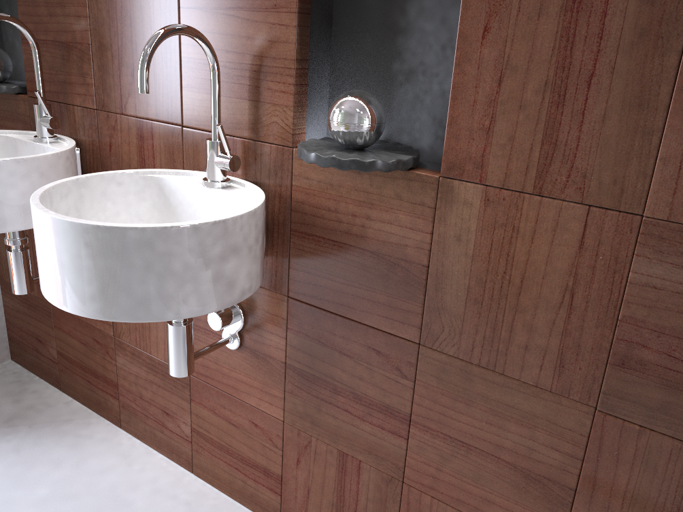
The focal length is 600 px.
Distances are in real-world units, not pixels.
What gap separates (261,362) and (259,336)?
0.21 feet

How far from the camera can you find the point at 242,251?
1061mm

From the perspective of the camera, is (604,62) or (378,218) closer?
(604,62)

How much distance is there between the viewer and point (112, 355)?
69.0 inches

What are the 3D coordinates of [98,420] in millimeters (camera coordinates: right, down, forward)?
(-751, 510, 1867)

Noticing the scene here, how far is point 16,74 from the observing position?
6.18 ft

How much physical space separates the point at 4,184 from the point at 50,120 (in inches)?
10.8

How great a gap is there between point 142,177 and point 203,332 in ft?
1.35

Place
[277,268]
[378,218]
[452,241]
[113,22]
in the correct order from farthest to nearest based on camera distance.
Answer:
[113,22] > [277,268] > [378,218] > [452,241]

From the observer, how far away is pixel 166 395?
164 centimetres

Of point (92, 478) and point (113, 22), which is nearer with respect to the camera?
point (113, 22)

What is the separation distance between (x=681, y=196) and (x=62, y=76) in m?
1.44

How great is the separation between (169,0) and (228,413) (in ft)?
3.16

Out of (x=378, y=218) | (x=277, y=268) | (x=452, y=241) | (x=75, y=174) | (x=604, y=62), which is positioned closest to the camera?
(x=604, y=62)

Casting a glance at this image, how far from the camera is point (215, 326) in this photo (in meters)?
1.35

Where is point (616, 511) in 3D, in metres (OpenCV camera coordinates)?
(0.44, 0.41, 0.97)

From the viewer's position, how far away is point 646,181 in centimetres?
83

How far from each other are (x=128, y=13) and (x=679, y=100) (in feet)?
3.70

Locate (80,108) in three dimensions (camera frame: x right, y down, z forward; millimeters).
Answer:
(-667, -378, 1541)

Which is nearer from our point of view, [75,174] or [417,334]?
[417,334]

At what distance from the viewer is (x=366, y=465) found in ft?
4.19

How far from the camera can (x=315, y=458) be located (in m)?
1.36

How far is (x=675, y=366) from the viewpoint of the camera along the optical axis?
868mm
